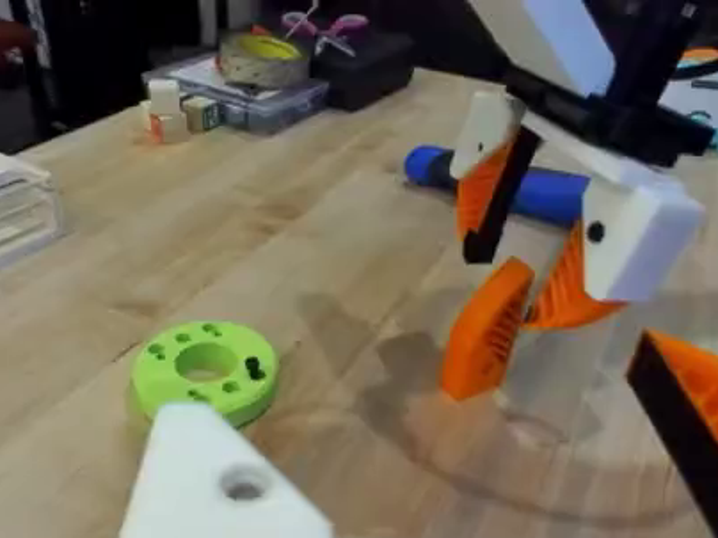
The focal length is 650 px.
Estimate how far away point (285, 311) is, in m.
0.476
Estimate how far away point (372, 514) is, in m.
0.339
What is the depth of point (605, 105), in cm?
28.1
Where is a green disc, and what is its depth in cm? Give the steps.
Location: (207, 361)
Edge pixels: (134, 366), (276, 378)
Apparent size = √((276 - 134)² + (378 - 366)²) = 143 px
Real size ≈ 8.6 cm
Depth = focal length × real size / apparent size = 650 × 8.6 / 143 = 39.1 cm
